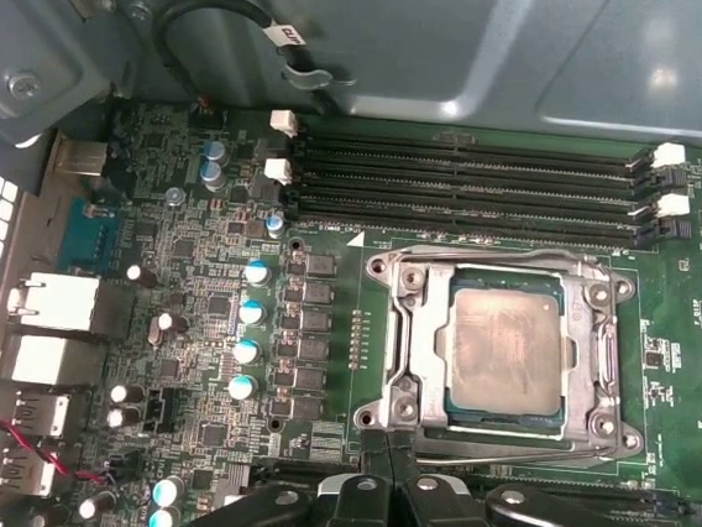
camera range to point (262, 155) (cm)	18.4
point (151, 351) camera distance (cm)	17.9
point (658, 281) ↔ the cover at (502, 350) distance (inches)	2.8
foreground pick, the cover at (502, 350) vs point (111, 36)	point (111, 36)
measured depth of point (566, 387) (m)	0.171
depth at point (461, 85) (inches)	7.2
